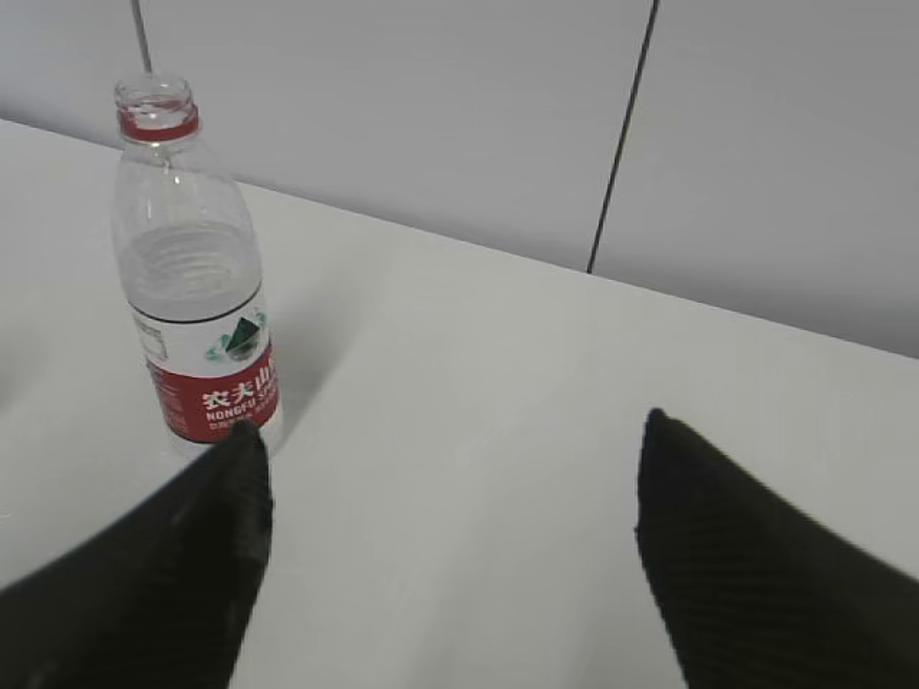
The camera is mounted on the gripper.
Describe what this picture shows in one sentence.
An open, clear water bottle with a red and white label stands on a white surface in front of a pale panel, with two dark gripper fingers blurred in the foreground.

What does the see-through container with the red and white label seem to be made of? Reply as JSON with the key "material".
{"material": "clear plastic"}

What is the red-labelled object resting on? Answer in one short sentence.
It is resting on a white surface.

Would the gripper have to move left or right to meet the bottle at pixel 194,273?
left

